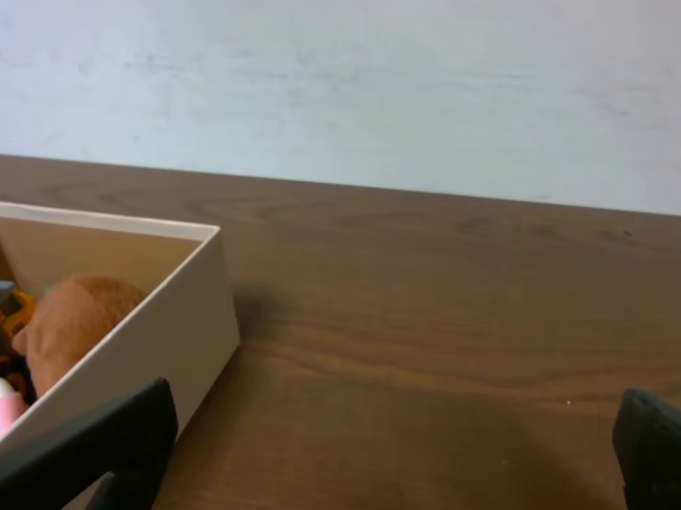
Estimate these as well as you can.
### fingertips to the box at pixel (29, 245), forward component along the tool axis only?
23.1 cm.

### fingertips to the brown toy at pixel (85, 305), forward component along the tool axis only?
13.7 cm.

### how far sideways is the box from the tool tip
26.6 cm to the left.

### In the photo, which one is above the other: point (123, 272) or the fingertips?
Point (123, 272).

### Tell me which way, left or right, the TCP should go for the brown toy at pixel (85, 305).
Left.

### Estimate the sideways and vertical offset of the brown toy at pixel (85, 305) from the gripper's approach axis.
16.4 cm to the left; 5.5 cm down.

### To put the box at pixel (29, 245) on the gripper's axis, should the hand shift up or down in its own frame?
Down.

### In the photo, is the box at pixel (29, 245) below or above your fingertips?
Above.

